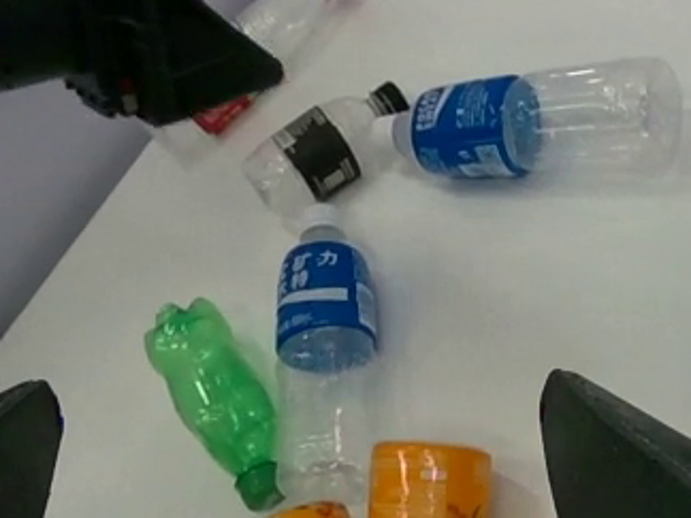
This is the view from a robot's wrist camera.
Side of the gripper the green bottle is on (as seen in the image): left
Compared with the green bottle, the blue label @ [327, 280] sits to the right in the photo.
The blue label is the target; the vertical direction the green bottle needs to travel in the image is up.
